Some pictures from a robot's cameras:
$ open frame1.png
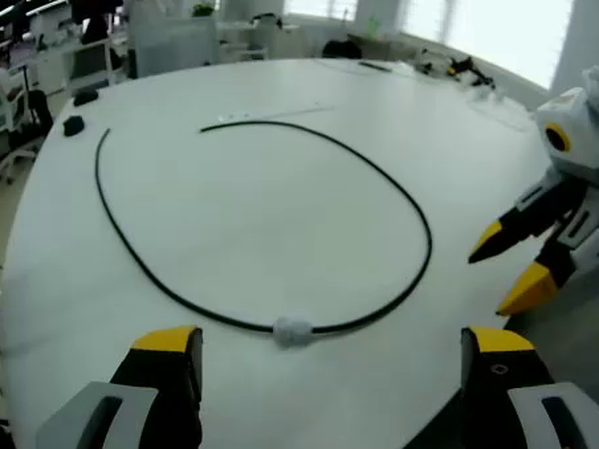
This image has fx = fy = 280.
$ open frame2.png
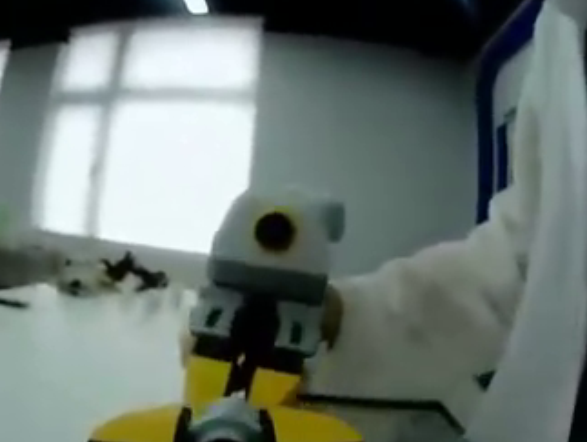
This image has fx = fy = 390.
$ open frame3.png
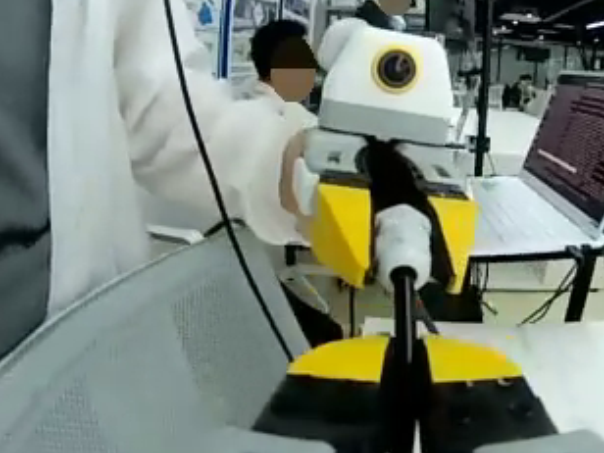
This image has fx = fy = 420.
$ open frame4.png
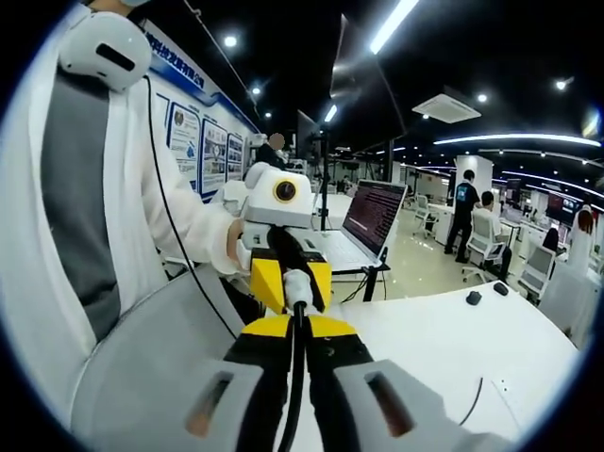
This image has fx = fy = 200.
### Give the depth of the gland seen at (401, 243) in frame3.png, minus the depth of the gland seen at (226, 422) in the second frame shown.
4.0 cm

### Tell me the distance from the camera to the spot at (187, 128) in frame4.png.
190.7 cm

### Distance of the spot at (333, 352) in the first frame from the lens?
22.7 cm

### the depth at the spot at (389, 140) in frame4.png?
43.0 cm

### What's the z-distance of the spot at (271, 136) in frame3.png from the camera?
33.3 cm

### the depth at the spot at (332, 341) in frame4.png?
7.5 cm

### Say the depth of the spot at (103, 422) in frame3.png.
23.0 cm

